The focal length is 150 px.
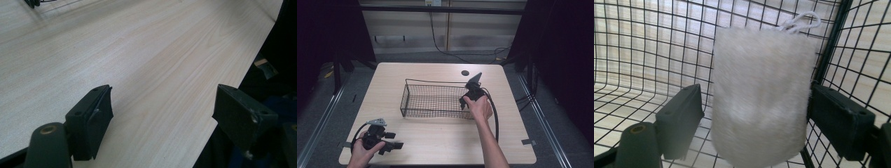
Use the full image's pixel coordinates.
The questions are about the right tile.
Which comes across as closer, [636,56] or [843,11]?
[843,11]

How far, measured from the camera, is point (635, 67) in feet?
0.488

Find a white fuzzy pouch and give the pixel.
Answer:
[761, 97]

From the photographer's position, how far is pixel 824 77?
126mm

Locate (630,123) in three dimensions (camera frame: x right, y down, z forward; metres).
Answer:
(-0.125, 0.043, 0.170)

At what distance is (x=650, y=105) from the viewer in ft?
0.526

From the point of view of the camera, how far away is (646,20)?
13.5 centimetres

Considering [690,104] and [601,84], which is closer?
[690,104]

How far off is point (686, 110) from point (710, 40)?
0.078 metres

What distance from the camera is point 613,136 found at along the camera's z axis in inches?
7.00

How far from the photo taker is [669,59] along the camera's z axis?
0.142 meters

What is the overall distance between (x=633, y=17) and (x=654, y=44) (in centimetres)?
2.9

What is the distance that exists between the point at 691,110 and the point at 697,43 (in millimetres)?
74

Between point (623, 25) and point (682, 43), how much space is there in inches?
2.31

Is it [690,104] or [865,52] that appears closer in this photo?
[690,104]

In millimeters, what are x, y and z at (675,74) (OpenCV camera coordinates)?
(-64, -9, 146)

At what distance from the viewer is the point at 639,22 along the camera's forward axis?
136mm

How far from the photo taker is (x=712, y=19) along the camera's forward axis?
12.8 centimetres
